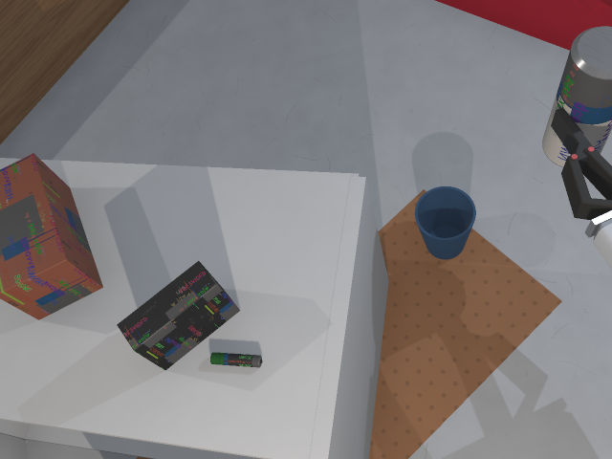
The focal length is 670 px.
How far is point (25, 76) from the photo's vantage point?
1.099 meters

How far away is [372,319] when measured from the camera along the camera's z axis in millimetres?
755

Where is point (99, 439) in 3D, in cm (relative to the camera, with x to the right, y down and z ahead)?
(-26.3, 26.8, 86.1)

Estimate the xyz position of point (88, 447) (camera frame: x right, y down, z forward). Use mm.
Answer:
(-277, 277, 859)

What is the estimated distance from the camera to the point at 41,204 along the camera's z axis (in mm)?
613

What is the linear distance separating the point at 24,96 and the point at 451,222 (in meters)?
0.726

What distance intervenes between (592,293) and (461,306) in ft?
0.525

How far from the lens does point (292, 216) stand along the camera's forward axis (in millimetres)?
640

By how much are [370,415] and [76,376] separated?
34.7 cm

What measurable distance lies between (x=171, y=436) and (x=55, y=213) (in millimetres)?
226

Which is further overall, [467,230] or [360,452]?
[467,230]

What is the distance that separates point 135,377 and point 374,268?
11.12 inches

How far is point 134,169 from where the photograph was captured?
0.698 metres

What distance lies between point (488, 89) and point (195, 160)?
0.450 m

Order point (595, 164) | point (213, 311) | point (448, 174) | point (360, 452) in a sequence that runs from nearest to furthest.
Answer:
point (595, 164)
point (213, 311)
point (360, 452)
point (448, 174)

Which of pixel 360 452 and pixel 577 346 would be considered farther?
pixel 577 346

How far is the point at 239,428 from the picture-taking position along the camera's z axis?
56.5cm

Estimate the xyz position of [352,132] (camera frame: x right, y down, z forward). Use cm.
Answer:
(6.9, -14.4, 100.2)

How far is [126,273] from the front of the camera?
64.8cm

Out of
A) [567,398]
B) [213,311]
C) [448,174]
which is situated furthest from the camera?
[448,174]

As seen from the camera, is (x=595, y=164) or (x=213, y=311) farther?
(x=213, y=311)

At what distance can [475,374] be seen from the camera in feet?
2.697

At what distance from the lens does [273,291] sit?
2.007ft
